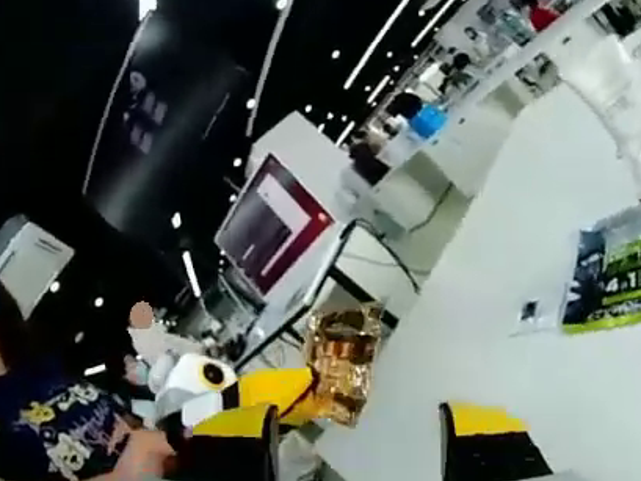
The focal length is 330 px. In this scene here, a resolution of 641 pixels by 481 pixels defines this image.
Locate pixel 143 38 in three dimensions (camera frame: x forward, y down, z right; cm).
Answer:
(59.2, -47.8, -43.0)

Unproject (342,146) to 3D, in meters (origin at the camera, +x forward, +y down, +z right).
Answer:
(4.997, -1.461, 0.318)

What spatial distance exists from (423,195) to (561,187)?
3551 mm

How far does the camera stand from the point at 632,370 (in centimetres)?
14.7

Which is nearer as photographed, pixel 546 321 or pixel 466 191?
pixel 546 321

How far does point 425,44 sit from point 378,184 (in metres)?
2.990

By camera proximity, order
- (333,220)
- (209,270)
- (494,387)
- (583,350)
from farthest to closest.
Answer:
(209,270) > (333,220) > (494,387) > (583,350)

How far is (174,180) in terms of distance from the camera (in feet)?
2.437

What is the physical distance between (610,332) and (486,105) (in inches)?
110.99

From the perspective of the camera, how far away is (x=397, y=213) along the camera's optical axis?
397.0 cm

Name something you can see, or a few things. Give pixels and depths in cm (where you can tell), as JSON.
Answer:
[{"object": "crinkled golden foil packet", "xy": [344, 347], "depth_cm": 16.1}, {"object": "seated person", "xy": [27, 408]}]

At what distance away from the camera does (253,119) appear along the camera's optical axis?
4.449 m

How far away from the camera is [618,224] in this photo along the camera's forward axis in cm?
25.6

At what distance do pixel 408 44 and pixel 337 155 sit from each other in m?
2.408

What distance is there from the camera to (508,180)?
647 mm

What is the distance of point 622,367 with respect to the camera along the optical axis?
0.514ft

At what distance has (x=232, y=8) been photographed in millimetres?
2370

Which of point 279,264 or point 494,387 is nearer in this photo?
point 494,387
